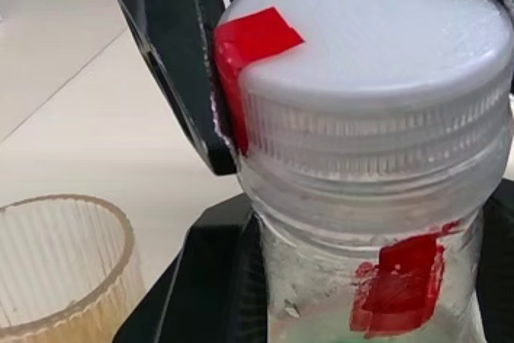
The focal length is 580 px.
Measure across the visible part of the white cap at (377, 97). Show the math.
Actual size: about 3.1 cm
Edges: (244, 113), (508, 83)
Apparent size = sqrt((508 - 244)^2 + (113 - 83)^2) = 266 px
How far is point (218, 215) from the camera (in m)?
0.073
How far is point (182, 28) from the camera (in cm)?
7.7
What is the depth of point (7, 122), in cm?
46.6
